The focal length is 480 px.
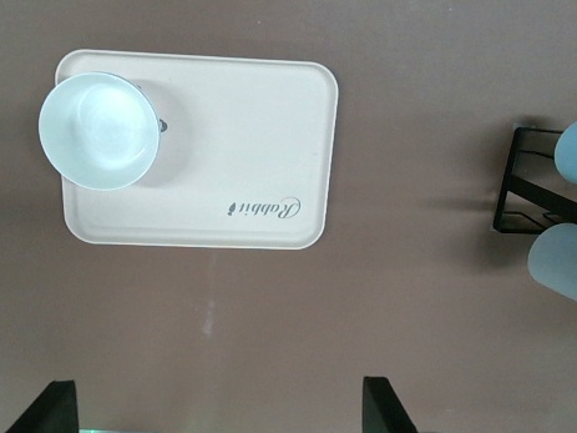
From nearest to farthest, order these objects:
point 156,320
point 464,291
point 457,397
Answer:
point 156,320
point 464,291
point 457,397

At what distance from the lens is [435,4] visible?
1.740ft

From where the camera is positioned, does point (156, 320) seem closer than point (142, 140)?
No

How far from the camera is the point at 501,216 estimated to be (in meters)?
0.617

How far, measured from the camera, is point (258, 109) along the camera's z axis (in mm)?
540

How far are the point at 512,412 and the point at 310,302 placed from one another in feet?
1.189

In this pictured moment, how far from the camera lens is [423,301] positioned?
0.654m

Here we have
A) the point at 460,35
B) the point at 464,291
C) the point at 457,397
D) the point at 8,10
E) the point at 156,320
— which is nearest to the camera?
the point at 8,10

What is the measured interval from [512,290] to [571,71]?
0.923 feet

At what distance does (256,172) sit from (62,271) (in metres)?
0.267

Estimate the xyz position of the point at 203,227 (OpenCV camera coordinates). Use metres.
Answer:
(-0.103, 0.013, 0.578)

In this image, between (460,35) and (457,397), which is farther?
(457,397)

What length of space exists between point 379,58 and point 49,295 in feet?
1.597

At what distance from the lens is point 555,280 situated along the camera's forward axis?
0.525 metres

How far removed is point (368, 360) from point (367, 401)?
55.4 centimetres

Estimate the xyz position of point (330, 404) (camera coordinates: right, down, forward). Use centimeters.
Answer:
(5.9, 26.5, 69.2)

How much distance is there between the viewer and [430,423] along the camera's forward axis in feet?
2.378

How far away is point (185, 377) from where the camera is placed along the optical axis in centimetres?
64.8

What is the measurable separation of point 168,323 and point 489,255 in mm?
423

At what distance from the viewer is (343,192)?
1.933 ft

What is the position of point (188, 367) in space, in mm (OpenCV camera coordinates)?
(-134, 202, 643)

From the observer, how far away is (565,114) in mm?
592

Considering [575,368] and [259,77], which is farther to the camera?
[575,368]
